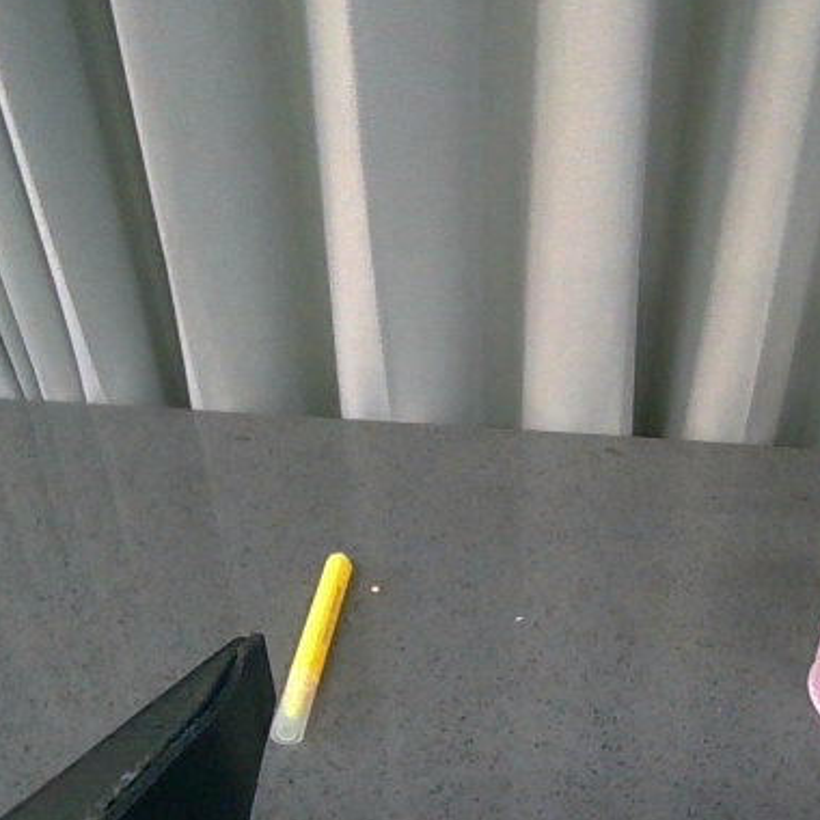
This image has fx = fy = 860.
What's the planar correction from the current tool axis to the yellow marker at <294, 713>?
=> 12.1 centimeters left / 22.7 centimeters down
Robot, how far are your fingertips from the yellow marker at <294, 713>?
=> ~34.0 centimeters
